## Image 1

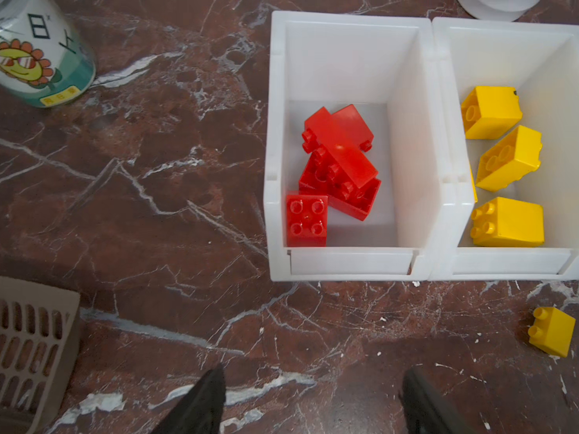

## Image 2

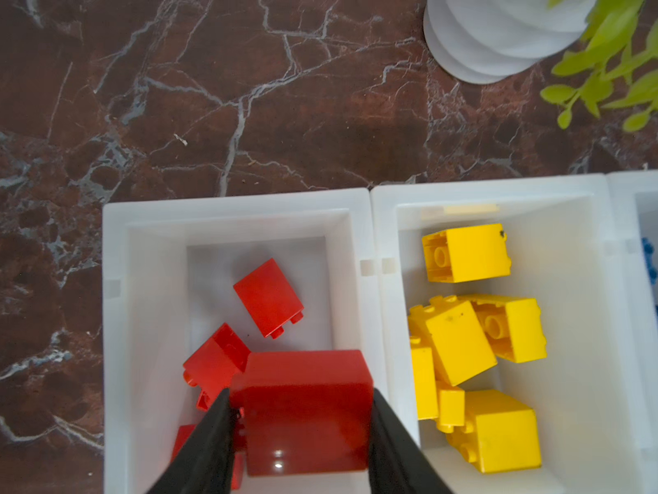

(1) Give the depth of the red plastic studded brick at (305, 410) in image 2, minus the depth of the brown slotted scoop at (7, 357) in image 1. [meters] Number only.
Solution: -0.124
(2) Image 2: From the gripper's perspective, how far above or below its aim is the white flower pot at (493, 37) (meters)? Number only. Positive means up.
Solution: 0.119
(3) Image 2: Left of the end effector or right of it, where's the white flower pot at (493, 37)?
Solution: right
